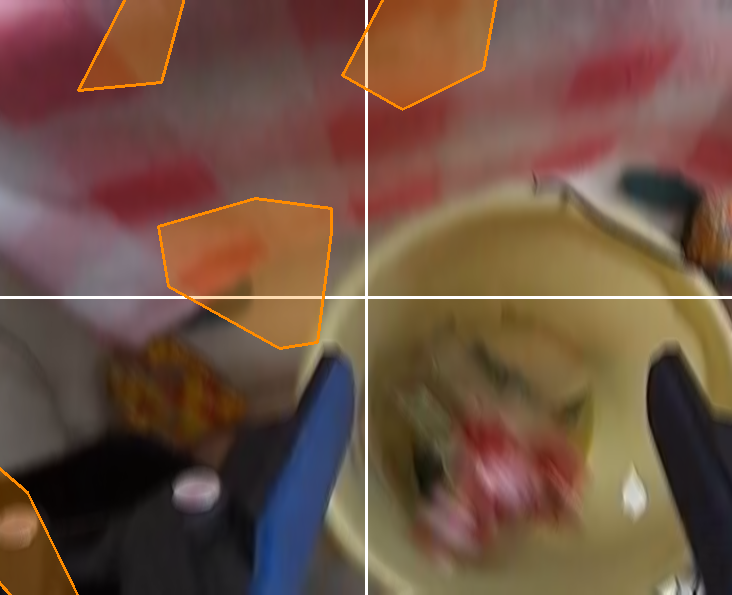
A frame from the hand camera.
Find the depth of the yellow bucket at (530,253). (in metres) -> Approximately 0.391 meters.
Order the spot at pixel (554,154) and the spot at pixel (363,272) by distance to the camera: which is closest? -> The spot at pixel (363,272).
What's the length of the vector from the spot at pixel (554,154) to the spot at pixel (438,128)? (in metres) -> Approximately 0.120 meters.
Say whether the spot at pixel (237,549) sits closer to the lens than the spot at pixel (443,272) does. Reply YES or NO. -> YES.
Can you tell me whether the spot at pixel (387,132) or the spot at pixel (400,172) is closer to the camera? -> I'd say the spot at pixel (387,132).
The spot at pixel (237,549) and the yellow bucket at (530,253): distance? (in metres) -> 0.334 meters or so.
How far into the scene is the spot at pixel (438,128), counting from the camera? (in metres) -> It's about 0.327 meters away.
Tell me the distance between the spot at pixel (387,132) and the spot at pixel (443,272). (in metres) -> Close to 0.132 meters.
